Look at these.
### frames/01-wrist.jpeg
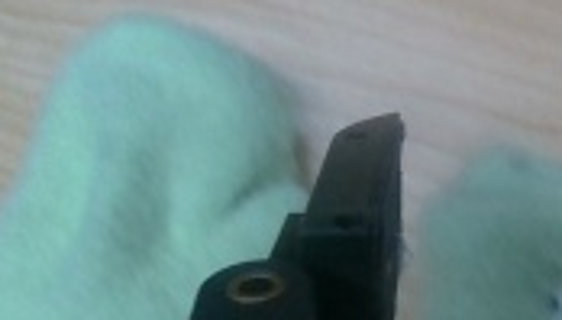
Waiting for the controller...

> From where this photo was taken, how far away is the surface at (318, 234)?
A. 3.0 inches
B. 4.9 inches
A.
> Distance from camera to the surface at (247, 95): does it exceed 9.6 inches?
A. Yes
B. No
B.
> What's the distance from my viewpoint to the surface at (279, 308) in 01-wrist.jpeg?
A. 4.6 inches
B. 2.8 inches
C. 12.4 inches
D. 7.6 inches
B.
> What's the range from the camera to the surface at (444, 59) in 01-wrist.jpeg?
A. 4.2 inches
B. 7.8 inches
B.
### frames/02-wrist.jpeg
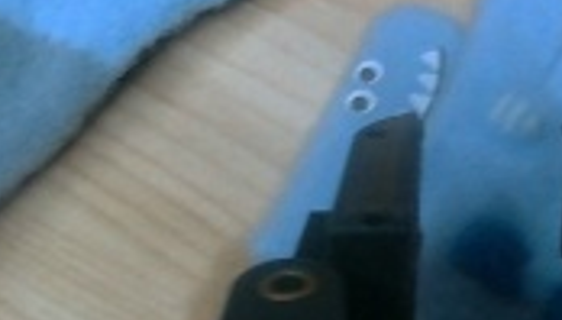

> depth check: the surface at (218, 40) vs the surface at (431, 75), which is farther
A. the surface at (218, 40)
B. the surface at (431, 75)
A.
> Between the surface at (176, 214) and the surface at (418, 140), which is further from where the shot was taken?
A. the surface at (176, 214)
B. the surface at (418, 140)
A.
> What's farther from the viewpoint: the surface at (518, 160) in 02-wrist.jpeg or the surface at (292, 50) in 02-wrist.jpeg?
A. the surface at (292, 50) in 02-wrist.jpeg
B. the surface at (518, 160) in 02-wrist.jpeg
A.
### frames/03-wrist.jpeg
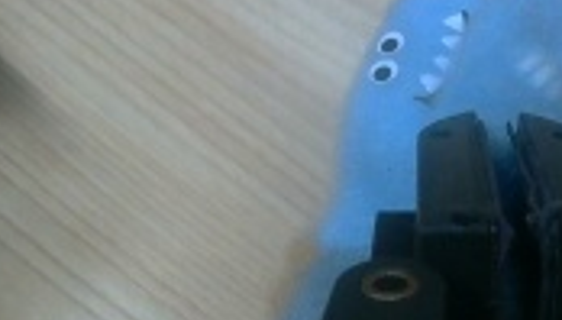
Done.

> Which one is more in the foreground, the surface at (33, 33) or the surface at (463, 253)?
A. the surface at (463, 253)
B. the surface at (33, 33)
A.
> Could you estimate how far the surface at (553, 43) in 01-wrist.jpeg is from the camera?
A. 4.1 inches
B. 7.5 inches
B.
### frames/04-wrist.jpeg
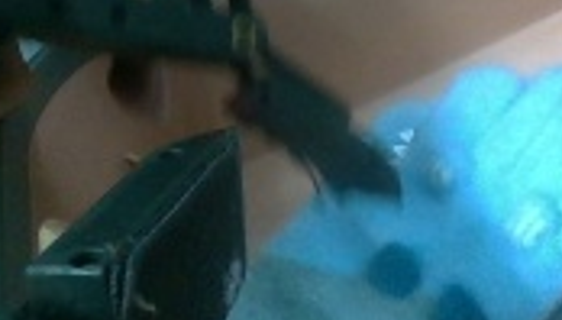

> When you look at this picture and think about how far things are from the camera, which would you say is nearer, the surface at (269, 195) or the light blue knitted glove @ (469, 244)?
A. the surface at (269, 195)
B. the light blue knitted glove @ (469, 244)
B.
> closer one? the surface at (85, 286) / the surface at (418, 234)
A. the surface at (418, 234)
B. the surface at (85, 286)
B.
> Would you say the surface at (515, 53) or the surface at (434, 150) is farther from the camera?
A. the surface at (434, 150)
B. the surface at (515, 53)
B.
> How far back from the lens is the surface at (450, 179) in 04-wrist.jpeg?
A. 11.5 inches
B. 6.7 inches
B.
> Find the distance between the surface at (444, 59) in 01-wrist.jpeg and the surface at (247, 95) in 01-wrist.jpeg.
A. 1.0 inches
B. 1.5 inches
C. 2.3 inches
C.
